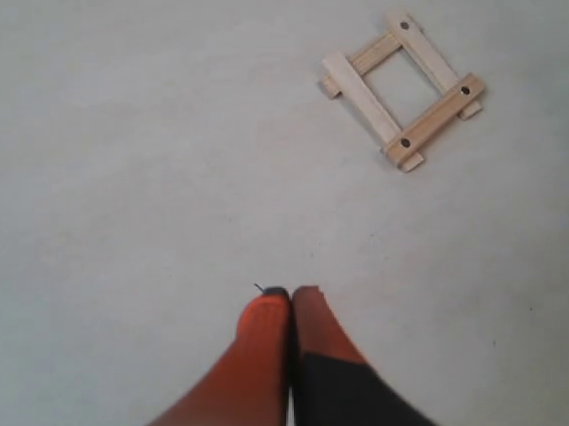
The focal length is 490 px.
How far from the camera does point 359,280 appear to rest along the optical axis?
34.1 cm

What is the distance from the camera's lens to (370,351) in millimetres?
325

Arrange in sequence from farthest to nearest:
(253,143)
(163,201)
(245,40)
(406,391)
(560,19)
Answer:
(560,19) → (245,40) → (253,143) → (163,201) → (406,391)

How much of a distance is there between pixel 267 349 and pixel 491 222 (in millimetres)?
325

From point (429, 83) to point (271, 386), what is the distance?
37.7 centimetres

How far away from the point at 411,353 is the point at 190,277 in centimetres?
15.3

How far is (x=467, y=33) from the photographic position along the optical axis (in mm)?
432

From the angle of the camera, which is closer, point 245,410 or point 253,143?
point 245,410

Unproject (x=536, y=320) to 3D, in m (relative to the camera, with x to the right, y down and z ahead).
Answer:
(0.176, 0.075, 0.348)

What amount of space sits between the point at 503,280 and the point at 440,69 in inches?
6.84

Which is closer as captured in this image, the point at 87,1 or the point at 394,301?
the point at 394,301

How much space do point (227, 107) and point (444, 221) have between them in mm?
184

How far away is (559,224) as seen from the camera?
37.8 cm

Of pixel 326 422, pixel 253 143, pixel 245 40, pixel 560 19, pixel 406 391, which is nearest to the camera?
pixel 326 422

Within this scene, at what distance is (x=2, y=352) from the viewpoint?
0.968 ft

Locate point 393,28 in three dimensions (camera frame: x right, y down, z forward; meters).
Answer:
(0.092, -0.156, 0.409)

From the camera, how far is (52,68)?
0.361 metres

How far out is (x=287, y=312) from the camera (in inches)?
4.00

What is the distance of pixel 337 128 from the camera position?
0.380m

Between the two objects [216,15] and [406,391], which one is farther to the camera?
[216,15]

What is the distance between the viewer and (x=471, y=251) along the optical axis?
14.17 inches

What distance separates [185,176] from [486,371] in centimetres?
24.3

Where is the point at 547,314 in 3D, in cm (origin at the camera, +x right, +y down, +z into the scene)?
(18.5, 7.1, 35.1)
